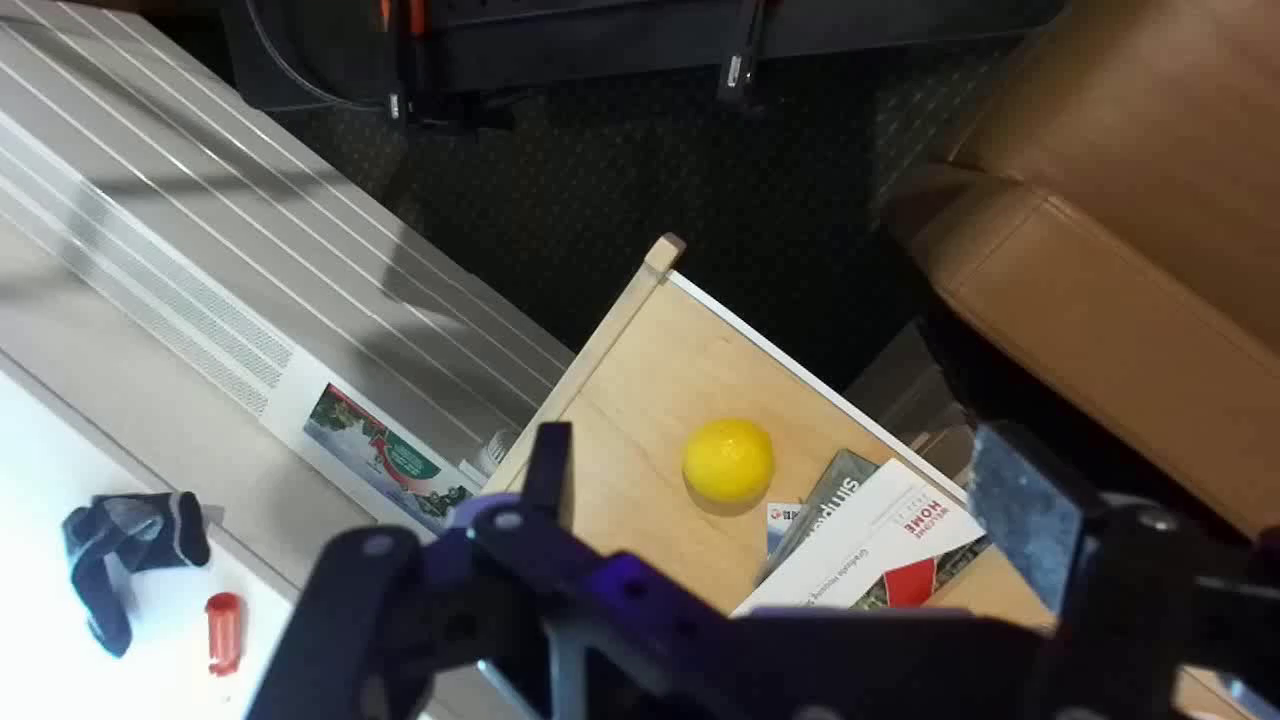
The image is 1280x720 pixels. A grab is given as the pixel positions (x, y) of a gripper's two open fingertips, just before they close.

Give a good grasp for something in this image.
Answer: [[679, 439], [782, 473]]

